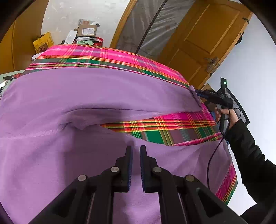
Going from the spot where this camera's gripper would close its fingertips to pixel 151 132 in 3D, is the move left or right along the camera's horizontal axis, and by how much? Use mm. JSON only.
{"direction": "right", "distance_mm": 29}

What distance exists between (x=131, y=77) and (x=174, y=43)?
1428mm

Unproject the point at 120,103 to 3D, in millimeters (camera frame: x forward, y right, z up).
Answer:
(209, -33, 36)

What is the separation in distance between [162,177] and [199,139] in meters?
0.26

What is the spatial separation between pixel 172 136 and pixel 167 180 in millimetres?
175

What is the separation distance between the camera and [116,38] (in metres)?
0.94

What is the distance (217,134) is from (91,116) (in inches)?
18.13

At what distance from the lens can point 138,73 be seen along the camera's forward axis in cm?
34.6

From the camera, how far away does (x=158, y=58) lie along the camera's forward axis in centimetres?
155.9

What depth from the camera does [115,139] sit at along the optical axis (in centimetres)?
16.0

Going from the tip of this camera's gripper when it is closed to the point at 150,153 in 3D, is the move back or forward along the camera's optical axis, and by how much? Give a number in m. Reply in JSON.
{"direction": "forward", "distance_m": 0.043}

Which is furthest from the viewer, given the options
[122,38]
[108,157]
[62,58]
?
[122,38]

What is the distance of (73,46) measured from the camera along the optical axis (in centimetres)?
30.6

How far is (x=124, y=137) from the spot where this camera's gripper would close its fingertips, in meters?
0.04

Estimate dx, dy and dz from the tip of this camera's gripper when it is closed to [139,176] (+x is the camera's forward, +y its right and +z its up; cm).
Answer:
(1.3, 0.4, -4.8)

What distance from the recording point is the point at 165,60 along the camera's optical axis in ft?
4.41

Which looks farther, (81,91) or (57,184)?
(81,91)

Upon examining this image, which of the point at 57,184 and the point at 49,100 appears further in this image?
the point at 49,100

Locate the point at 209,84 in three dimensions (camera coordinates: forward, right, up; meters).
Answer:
(0.930, 0.804, 0.404)

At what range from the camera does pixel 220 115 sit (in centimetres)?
31.4

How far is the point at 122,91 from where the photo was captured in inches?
9.28

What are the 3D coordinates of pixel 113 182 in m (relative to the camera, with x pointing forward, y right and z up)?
(0.067, -0.017, -0.045)

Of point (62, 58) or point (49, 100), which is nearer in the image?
point (49, 100)

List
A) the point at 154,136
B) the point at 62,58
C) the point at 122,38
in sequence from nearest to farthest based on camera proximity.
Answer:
the point at 154,136 → the point at 62,58 → the point at 122,38

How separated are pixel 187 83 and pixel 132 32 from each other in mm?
1216

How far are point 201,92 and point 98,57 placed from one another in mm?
417

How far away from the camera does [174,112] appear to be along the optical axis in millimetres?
284
